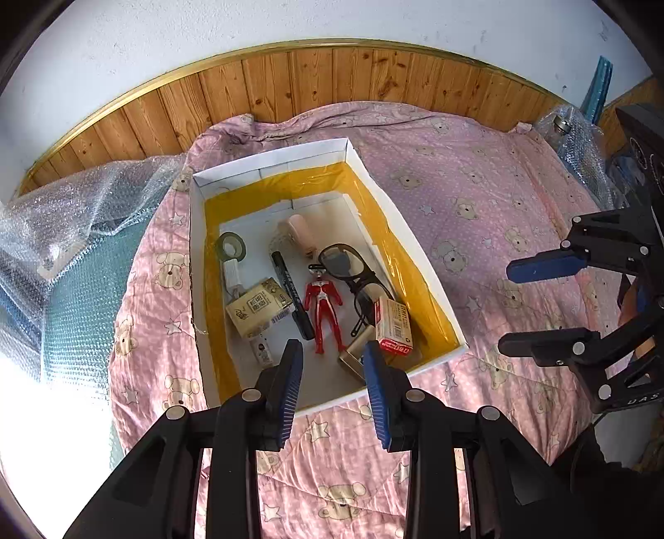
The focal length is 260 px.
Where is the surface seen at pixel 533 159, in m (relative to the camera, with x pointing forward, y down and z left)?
(0.542, -0.382, -0.627)

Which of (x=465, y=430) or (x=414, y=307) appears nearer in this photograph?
(x=465, y=430)

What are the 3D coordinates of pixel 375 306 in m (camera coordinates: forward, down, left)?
(0.301, 0.030, -0.052)

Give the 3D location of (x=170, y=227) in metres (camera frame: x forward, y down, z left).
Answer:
(0.353, -0.088, 0.267)

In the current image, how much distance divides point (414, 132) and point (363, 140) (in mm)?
146

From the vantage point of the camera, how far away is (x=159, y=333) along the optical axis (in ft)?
0.970

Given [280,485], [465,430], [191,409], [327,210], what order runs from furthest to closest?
[327,210] > [191,409] > [280,485] > [465,430]

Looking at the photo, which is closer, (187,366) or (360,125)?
(187,366)

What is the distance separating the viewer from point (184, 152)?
0.428m

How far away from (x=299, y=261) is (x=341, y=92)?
0.416 metres

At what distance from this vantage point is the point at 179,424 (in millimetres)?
61

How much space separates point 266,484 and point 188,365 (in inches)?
7.36

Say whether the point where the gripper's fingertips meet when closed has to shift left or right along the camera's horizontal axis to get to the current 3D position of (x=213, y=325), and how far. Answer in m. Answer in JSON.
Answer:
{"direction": "left", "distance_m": 0.123}

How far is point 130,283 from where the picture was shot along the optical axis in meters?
0.313

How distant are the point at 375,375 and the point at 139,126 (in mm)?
637

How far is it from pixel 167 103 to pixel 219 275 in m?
0.413

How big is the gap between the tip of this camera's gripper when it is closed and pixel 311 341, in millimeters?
188

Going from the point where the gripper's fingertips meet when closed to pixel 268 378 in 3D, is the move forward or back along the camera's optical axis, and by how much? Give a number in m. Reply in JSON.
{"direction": "back", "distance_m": 0.036}

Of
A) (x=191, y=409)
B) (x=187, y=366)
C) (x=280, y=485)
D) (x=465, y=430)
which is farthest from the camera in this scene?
(x=187, y=366)

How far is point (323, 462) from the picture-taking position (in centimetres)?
24.7

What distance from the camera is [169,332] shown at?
0.305 m

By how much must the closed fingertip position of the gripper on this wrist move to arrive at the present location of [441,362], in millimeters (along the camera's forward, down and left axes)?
(60, 33, -91)

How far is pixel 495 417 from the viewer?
6.0 centimetres

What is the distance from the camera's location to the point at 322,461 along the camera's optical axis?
0.812ft

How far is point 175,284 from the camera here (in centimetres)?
32.1

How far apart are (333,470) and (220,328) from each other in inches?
8.46

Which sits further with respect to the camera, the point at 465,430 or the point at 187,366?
the point at 187,366
